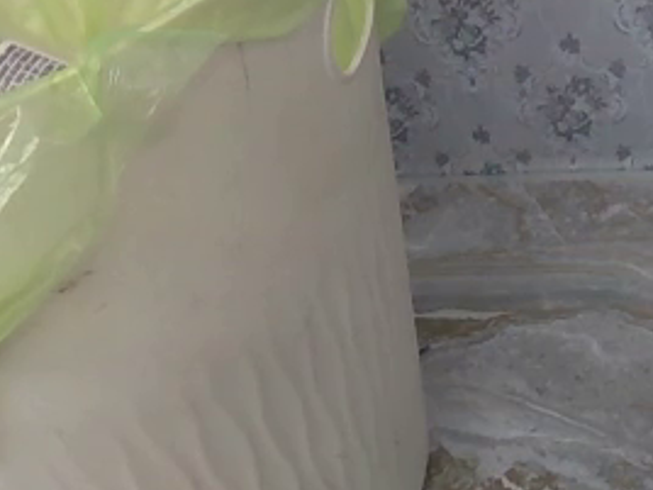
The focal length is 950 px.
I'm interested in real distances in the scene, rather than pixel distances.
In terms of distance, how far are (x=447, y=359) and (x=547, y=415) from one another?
0.207 feet

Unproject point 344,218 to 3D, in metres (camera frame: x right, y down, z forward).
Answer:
(0.006, -0.008, 0.294)

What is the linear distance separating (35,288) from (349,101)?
10.8cm

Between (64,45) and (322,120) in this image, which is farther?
(64,45)

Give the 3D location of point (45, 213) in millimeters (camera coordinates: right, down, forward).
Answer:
(-57, -7, 199)

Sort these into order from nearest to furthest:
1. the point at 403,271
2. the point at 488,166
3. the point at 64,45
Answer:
the point at 403,271 → the point at 64,45 → the point at 488,166

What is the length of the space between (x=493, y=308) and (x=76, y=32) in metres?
0.255

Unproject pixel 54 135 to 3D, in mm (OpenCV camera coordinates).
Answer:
(-53, -22, 192)

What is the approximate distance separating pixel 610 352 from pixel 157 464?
10.91 inches

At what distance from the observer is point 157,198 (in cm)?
21.6

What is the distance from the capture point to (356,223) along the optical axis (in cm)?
30.3

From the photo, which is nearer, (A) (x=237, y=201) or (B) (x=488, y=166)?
(A) (x=237, y=201)

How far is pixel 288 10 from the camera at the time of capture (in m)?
0.227

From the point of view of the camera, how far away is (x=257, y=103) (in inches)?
9.08

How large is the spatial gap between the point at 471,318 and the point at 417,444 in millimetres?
106

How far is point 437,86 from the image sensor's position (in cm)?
57.8

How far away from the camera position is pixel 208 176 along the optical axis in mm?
226

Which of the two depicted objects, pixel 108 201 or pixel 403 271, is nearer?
pixel 108 201

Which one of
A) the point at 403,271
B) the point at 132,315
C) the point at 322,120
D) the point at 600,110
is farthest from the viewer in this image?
the point at 600,110

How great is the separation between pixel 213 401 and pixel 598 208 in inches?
13.56

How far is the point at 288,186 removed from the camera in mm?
257

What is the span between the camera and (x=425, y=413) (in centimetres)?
44.8

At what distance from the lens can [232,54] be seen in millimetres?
216
